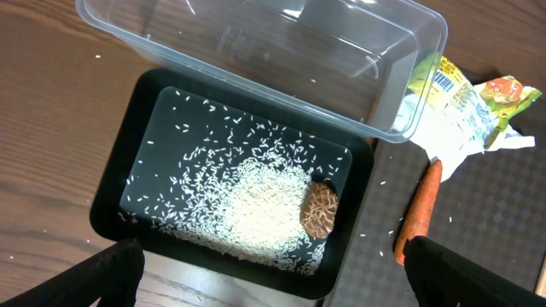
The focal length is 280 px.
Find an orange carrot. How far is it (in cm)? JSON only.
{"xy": [420, 213], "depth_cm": 33.3}
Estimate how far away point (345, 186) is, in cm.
34.2
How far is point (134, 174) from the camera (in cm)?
32.1
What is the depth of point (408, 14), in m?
0.27
